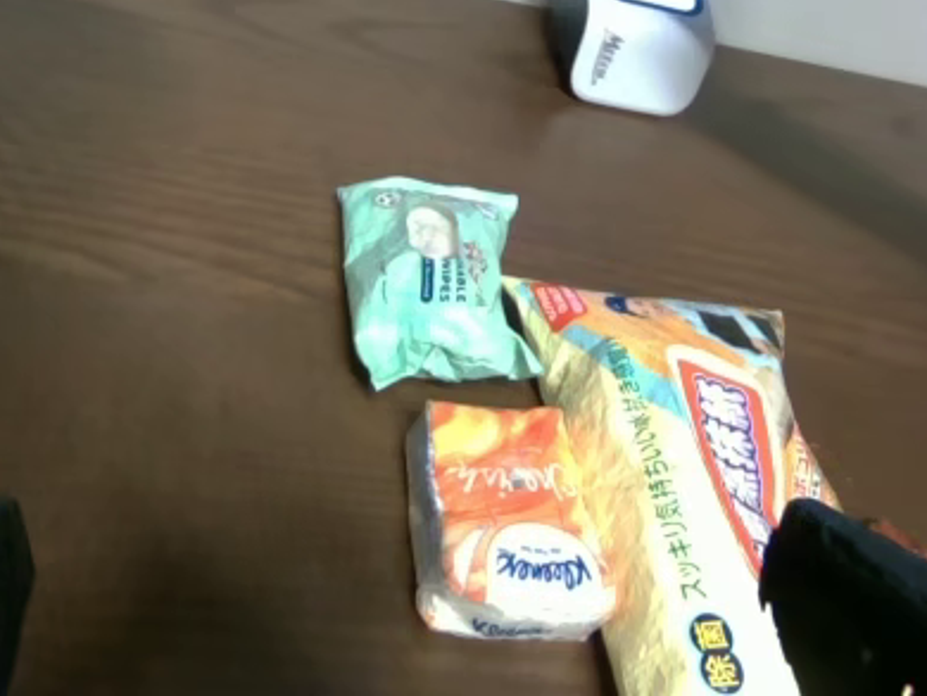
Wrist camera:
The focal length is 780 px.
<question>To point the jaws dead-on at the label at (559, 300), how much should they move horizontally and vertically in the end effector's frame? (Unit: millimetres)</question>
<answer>right: 69 mm / down: 78 mm</answer>
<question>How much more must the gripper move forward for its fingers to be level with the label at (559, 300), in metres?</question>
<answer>0.208 m</answer>
